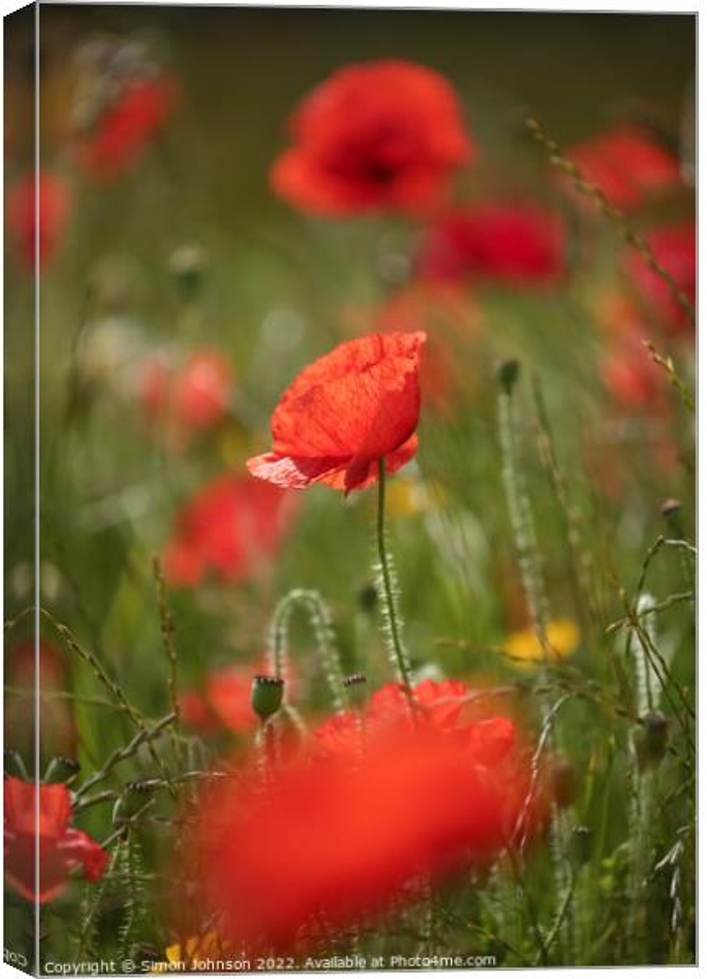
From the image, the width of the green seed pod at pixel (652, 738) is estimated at 12 mm.
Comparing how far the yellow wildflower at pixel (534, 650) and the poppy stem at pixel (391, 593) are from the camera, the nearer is the poppy stem.
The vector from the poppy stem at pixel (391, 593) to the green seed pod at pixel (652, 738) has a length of 108 mm.
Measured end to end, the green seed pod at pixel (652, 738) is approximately 20 mm.
